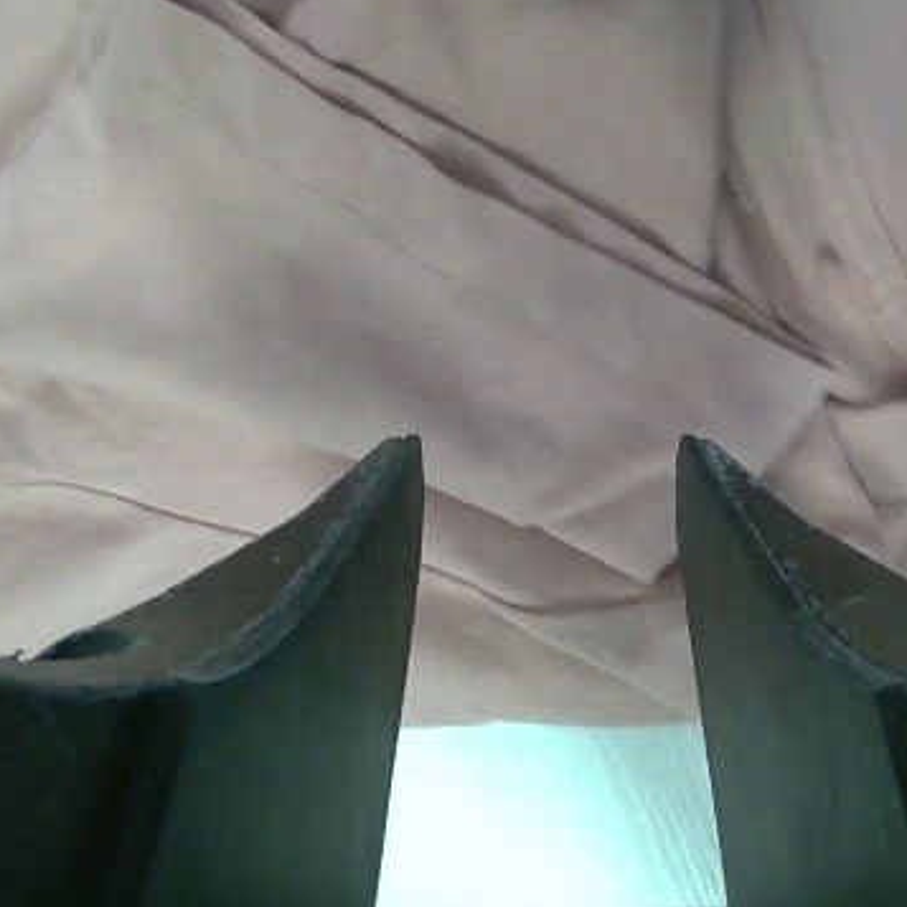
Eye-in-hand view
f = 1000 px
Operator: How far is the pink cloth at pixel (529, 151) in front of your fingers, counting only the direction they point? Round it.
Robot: It's 3in.
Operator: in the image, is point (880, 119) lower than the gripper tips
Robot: No.
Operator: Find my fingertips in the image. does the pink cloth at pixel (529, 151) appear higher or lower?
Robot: In the image, the pink cloth at pixel (529, 151) appears higher than the fingertips.
